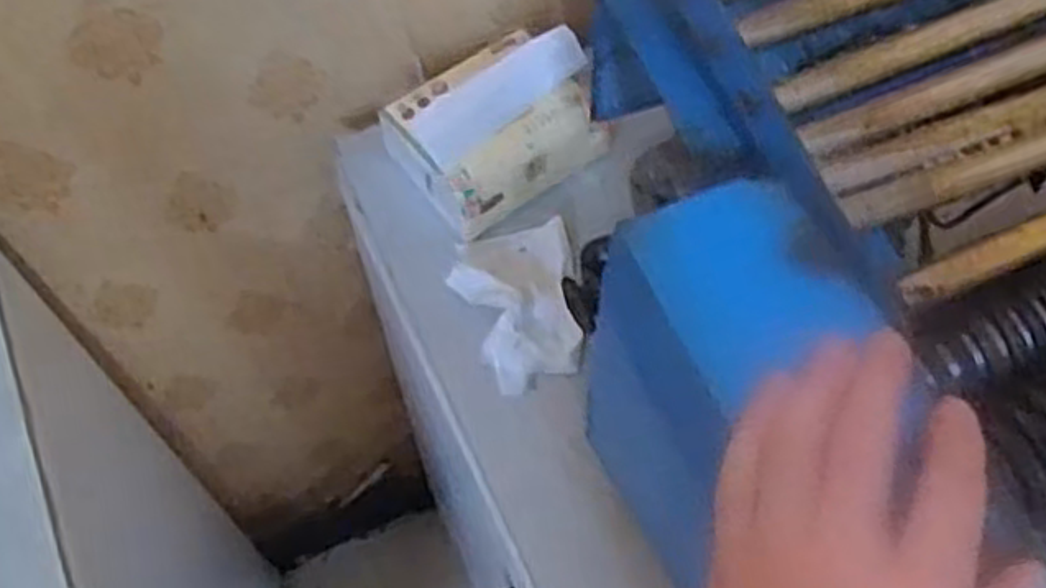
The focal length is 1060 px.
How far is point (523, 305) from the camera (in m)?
0.645
